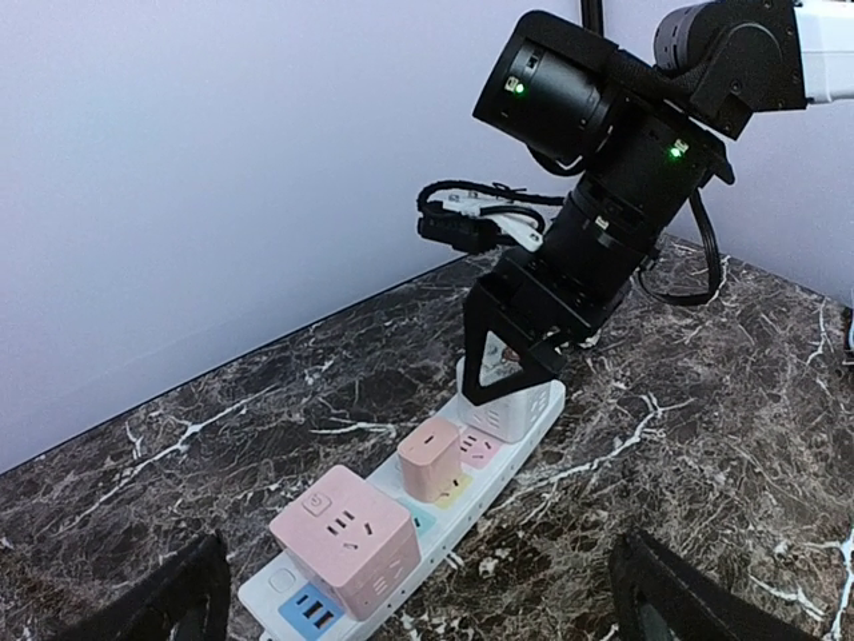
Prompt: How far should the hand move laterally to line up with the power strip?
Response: right by 15 millimetres

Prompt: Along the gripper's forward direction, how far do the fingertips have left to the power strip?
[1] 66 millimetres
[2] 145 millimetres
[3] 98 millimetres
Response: [2] 145 millimetres

